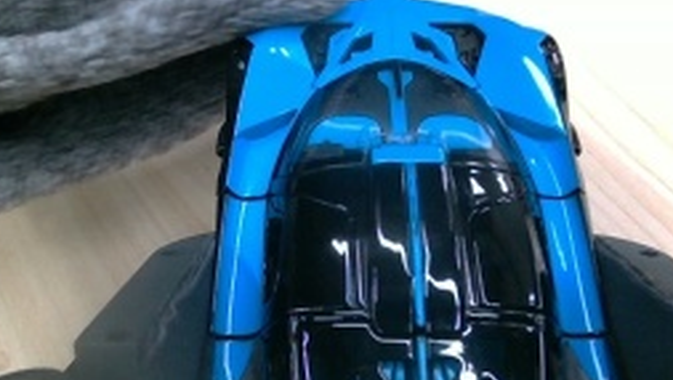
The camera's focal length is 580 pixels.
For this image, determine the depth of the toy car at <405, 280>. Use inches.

About 2.8 inches from the camera.

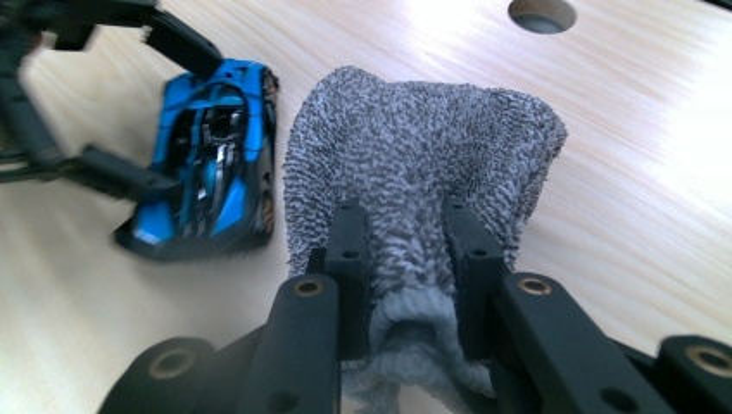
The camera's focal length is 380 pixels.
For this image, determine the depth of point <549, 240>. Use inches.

About 7.6 inches from the camera.

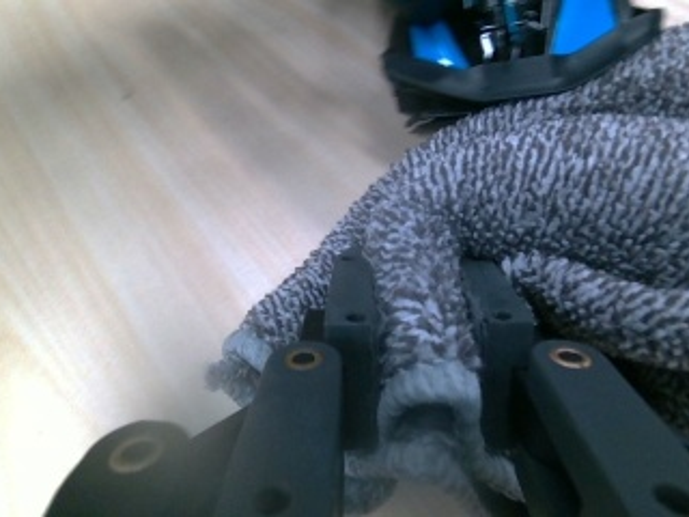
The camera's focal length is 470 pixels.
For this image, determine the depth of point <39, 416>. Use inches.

About 5.5 inches from the camera.

